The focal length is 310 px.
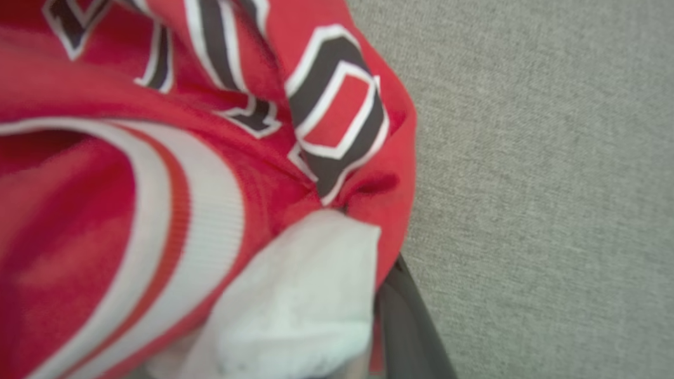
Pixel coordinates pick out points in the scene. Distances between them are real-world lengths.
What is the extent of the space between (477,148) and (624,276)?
6.9 cm

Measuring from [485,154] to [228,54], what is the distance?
84mm

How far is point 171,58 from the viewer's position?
0.09m

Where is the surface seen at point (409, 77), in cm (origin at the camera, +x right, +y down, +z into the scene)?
(2.5, -3.8, 10.6)

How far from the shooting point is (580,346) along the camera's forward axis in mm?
98

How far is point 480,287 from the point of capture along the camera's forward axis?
0.319 feet

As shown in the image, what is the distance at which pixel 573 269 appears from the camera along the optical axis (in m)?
0.10

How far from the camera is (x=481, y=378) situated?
0.09 m

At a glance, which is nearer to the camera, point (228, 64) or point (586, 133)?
point (228, 64)

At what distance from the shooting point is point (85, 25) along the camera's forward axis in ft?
0.28

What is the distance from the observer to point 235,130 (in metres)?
0.08

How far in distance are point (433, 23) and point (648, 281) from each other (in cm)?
12.0

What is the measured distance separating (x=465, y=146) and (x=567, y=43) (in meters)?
0.06

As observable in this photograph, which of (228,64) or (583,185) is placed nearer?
(228,64)

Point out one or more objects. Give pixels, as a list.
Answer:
- garment (128, 176)

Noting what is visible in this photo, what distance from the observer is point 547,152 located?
10.7 centimetres

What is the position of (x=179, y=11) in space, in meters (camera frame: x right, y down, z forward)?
(-0.035, -0.040, 0.070)
